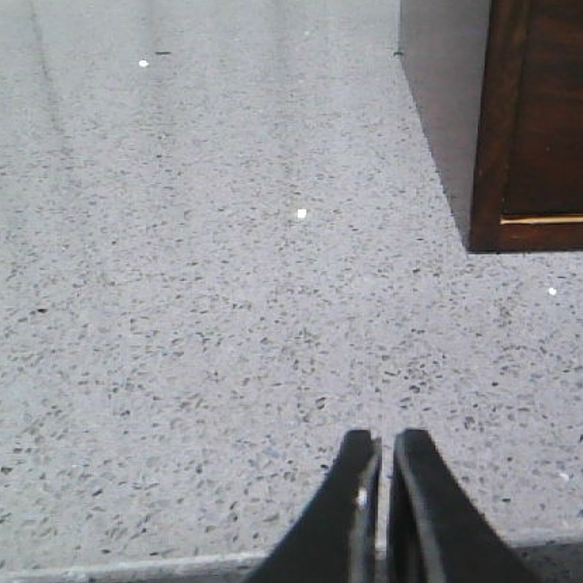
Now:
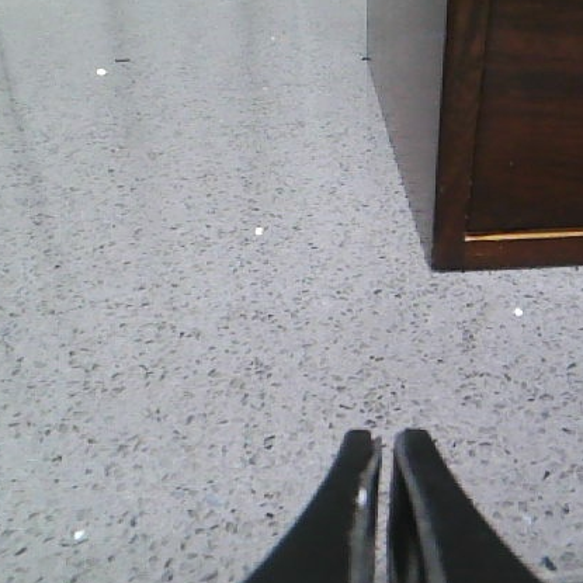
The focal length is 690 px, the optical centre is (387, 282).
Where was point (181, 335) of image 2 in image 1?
[234, 306]
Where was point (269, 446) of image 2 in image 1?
[320, 406]
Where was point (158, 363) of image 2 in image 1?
[213, 331]
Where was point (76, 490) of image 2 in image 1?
[145, 441]
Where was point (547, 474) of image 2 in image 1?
[582, 437]
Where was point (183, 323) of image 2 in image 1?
[235, 296]
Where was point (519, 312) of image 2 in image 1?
[553, 291]
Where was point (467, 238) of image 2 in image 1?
[503, 221]
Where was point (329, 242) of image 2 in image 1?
[368, 224]
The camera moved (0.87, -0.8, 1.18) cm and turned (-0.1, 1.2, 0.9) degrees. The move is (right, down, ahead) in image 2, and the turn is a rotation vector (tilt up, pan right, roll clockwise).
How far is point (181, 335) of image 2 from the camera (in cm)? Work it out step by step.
In image 1: (234, 306)
Lens distortion: small
Corrected for the turn = (234, 306) rotated by (0.1, -1.2, -0.9) degrees = (219, 307)
Parallax in x = 219 - 181 = 38 px
Pixels from centre = 219 - 387 = -168 px
Depth = (focal length × move right - pixels from centre × move ahead) / parallax = (690 × 0.87 - (-168) × 1.18) / 38 = (600.3 - (-198.24)) / 38 = 798.54 / 38 = 21.0 cm
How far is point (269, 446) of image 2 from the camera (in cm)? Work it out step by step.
In image 1: (320, 406)
Lens distortion: small
Corrected for the turn = (320, 406) rotated by (0.1, -1.2, -0.9) degrees = (307, 406)
Parallax in y = 406 - 446 = -40 px
Pixels from centre = 406 - 282 = 124 px
Depth = (focal length × move down - pixels from centre × move ahead) / parallax = (690 × (-0.8) - 124 × 1.18) / (-40) = (-552 - 146.32) / (-40) = -698.32 / (-40) = 17.5 cm
